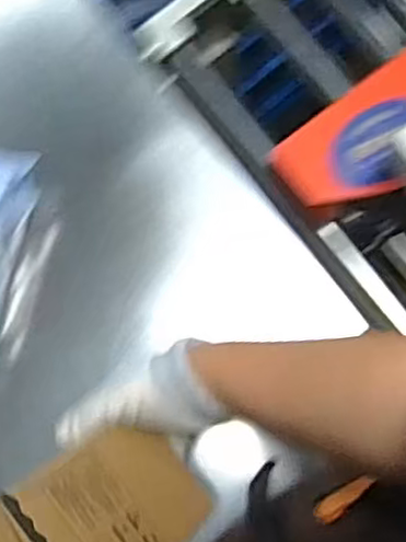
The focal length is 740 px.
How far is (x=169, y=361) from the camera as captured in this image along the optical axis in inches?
20.44

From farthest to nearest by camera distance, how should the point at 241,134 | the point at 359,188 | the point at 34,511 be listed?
the point at 241,134 → the point at 359,188 → the point at 34,511

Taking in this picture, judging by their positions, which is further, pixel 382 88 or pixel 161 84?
pixel 161 84

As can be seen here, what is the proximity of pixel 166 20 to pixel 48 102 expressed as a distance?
0.14m

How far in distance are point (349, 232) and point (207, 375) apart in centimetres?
28.2

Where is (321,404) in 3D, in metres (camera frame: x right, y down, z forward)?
(0.071, 0.080, 0.440)

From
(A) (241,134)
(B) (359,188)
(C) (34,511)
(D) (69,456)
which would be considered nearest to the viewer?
(C) (34,511)

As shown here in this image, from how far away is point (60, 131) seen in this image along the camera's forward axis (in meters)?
0.73

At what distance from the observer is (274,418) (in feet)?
1.52

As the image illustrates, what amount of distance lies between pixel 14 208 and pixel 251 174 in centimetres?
21.9

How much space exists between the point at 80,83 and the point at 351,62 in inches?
11.01

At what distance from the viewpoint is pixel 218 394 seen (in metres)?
0.50

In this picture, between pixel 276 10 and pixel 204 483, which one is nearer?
pixel 204 483

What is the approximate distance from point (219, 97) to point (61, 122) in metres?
0.15

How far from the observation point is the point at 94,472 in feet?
1.60

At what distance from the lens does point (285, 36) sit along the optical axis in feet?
2.49

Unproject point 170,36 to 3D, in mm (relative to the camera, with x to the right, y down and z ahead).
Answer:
(-32, -228, 755)

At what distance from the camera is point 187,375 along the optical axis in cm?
51.3

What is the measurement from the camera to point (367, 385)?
42.1cm

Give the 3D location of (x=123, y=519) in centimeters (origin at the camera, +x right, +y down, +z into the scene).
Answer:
(-5.3, 16.5, 48.0)

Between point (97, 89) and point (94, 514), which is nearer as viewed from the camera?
point (94, 514)

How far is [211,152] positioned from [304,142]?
0.11 m

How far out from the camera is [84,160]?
28.80 inches
